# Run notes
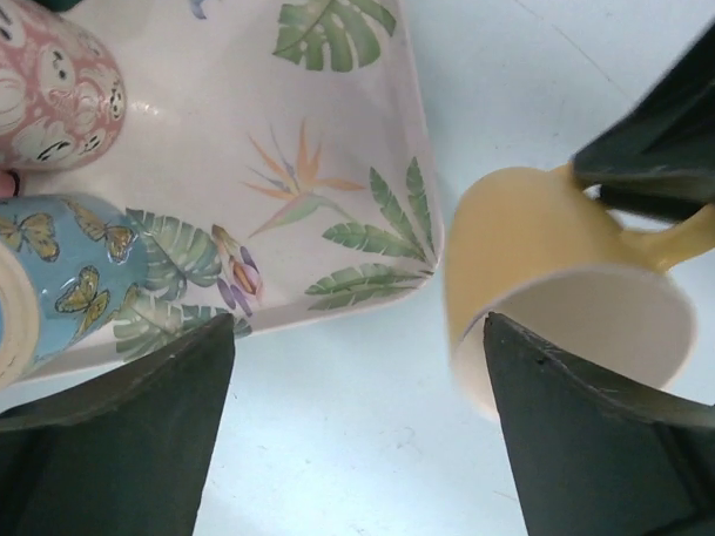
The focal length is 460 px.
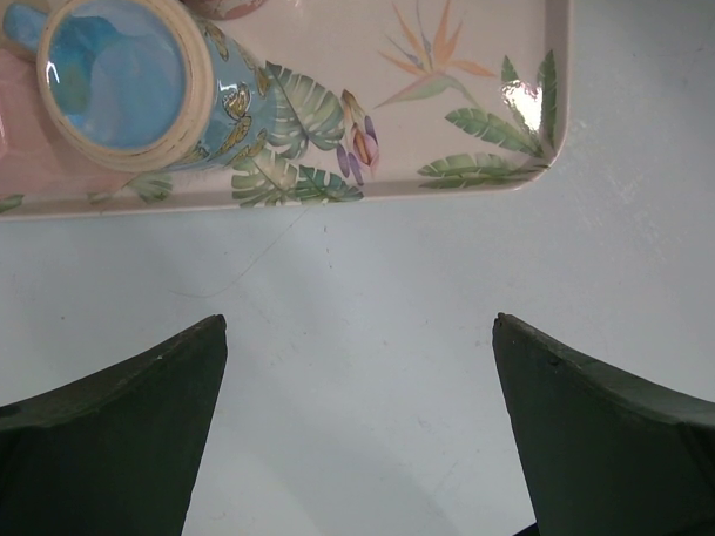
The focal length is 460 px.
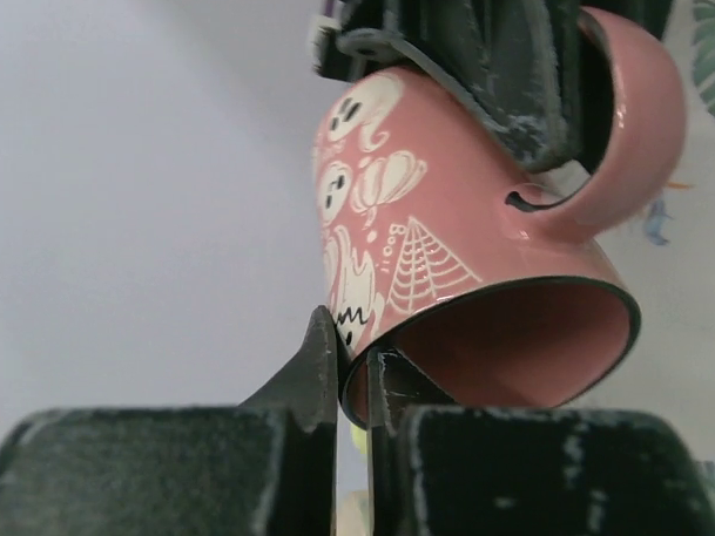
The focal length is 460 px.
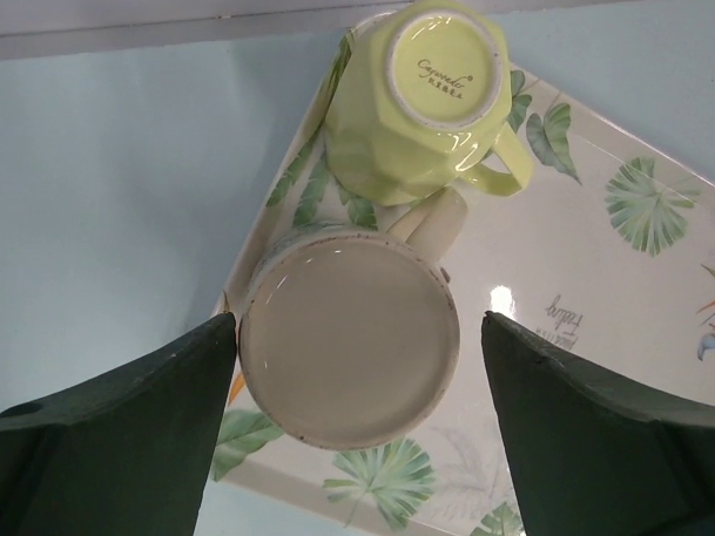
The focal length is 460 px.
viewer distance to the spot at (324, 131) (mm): 278
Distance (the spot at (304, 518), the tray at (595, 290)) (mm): 249
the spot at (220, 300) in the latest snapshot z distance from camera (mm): 272
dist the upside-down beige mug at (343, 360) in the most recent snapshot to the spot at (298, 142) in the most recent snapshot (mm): 165
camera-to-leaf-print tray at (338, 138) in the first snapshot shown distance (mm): 290
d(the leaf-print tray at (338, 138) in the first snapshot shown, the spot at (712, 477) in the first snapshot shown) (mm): 265
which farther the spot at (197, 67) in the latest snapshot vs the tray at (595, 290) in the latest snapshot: tray at (595, 290) in the latest snapshot
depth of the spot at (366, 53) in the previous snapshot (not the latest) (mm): 182
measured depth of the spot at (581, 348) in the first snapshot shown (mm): 179
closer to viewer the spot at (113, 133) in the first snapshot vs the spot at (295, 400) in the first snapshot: spot at (113, 133) in the first snapshot
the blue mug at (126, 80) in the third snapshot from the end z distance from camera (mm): 204
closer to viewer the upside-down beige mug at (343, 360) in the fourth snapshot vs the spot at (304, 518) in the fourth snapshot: upside-down beige mug at (343, 360) in the fourth snapshot
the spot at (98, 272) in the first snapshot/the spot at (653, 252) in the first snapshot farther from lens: spot at (98, 272) in the first snapshot
